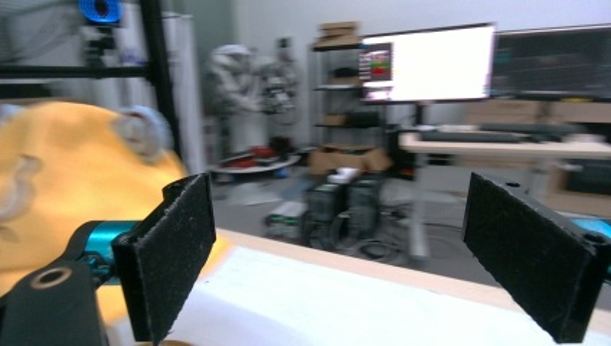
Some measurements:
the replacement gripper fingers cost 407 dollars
How much more depth does point [218, 81] have than point [425, 118]? Answer: 0.95 m
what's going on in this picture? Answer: a gripper is held open above a white table next to some yellow-orange material, with a lit screen, desks, boxes and cables in the room behind.
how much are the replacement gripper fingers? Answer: 407 dollars
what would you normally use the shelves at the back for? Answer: storing things
Quick check: how far is the bright monitor at [428, 65] from point [460, 188]? Answer: 0.72 m
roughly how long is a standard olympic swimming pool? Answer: an olympic swimming pool is 50 metres long.
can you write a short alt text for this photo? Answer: two black gripper fingers over a white tabletop, with a cluttered, blurry workspace behind.
